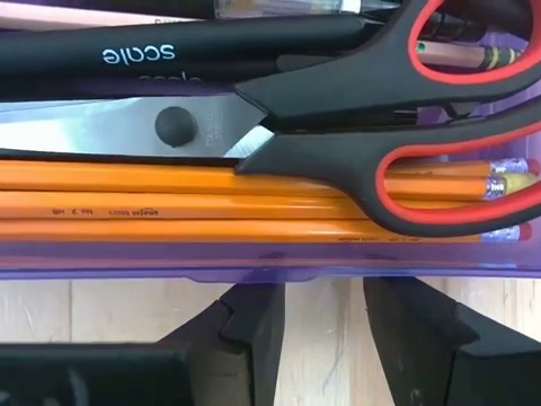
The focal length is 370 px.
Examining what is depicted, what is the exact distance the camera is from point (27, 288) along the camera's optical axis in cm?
11.6

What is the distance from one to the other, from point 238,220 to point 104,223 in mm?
31

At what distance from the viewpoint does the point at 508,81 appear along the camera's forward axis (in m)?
0.075

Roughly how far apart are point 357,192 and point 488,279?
79mm

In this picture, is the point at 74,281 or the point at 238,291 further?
the point at 74,281

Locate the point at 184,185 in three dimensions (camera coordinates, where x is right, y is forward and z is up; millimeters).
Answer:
(-21, 91, 4)

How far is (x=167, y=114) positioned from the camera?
8.9cm

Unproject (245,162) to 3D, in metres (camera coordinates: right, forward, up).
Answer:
(-0.006, 0.086, 0.009)

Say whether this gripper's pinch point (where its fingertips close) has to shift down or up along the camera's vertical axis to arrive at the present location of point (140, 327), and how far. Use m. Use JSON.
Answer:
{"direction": "down", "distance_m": 0.020}

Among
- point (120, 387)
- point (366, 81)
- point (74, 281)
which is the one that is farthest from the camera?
point (74, 281)

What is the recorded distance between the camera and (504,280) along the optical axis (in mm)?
126

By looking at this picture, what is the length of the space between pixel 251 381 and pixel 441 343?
1.28 inches

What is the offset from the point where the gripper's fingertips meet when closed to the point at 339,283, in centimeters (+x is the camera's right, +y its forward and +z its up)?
(0.7, 1.4, -0.8)

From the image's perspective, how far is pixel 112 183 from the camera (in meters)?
0.091

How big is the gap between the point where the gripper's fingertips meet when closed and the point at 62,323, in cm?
8.3

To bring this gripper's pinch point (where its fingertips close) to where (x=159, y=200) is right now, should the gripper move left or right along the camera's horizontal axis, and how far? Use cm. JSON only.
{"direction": "left", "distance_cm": 4.4}

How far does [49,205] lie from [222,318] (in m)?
0.053

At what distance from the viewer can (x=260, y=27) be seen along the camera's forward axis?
3.40 inches

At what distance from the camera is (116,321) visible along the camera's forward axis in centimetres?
11.7

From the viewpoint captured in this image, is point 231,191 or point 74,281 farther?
point 74,281

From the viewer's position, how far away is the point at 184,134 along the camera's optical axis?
0.293 ft

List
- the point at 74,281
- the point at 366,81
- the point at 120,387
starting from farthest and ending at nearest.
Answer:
1. the point at 74,281
2. the point at 366,81
3. the point at 120,387

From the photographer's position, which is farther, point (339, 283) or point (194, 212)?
point (339, 283)

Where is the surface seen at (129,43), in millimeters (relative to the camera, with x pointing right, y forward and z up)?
(-33, 87, 37)

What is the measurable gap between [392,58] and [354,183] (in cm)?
2.8

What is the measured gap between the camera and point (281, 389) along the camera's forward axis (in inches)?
4.71

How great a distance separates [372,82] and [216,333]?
0.059 metres
